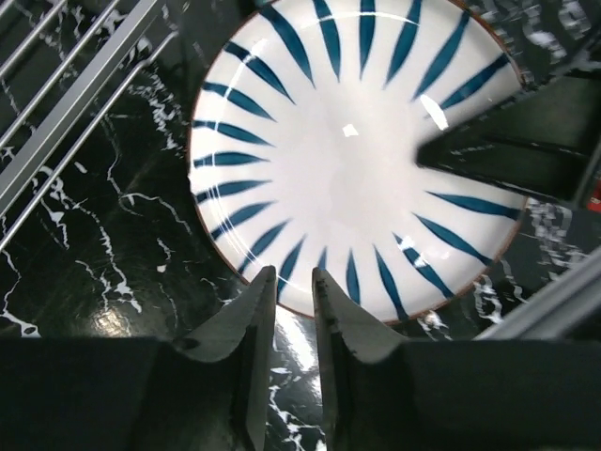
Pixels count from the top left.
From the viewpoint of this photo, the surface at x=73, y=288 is 10.4 in away.
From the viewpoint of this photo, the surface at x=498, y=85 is 7.5 in away.
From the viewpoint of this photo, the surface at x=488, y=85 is 7.6 in away.
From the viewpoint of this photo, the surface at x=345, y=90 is 8.5 in away.
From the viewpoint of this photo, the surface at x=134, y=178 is 11.0 in away.
